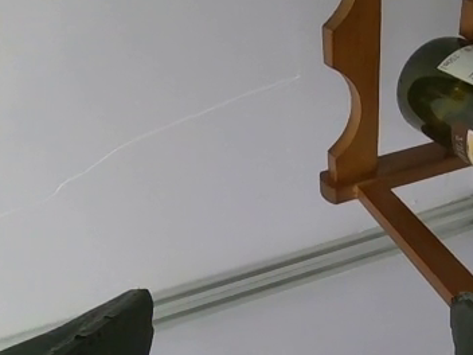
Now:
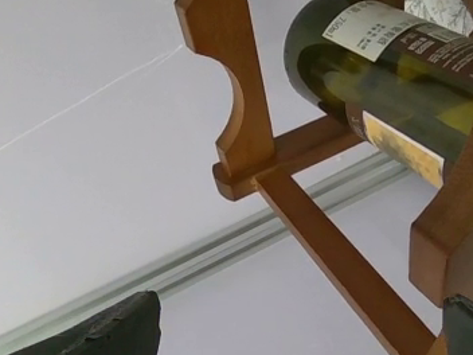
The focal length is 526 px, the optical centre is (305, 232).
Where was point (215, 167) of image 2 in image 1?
[322, 174]
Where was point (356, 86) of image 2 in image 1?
[462, 111]
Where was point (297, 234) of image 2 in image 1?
[394, 234]
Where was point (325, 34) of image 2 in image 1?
[440, 66]
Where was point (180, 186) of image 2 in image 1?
[271, 201]
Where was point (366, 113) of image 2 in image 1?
[470, 132]
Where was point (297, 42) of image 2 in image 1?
[412, 73]
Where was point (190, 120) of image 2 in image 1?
[291, 142]
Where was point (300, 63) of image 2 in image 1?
[410, 92]
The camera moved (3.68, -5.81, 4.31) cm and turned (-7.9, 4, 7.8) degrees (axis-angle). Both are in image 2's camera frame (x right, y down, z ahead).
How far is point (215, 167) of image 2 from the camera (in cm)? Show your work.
In image 1: (322, 174)
Lens distortion: small
Without the rotation = (322, 174) rotated by (7.9, -4, -7.8) degrees = (272, 100)
Disparity in y = 100 - 167 = -67 px
Pixels from centre = 100 - 232 = -132 px
Depth = (focal length × move down - pixels from centre × move ahead) / disparity = (526 × (-5.81) - (-132) × 4.31) / (-67) = (-3056.06 - (-568.92)) / (-67) = -2487.14 / (-67) = 37.1 cm
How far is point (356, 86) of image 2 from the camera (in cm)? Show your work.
In image 1: (462, 111)
Lens distortion: small
Without the rotation = (462, 111) rotated by (7.9, -4, -7.8) degrees = (406, 16)
Disparity in y = 16 - 86 = -70 px
Pixels from centre = 16 - 232 = -216 px
Depth = (focal length × move down - pixels from centre × move ahead) / disparity = (526 × (-5.81) - (-216) × 4.31) / (-70) = (-3056.06 - (-930.96)) / (-70) = -2125.1 / (-70) = 30.4 cm
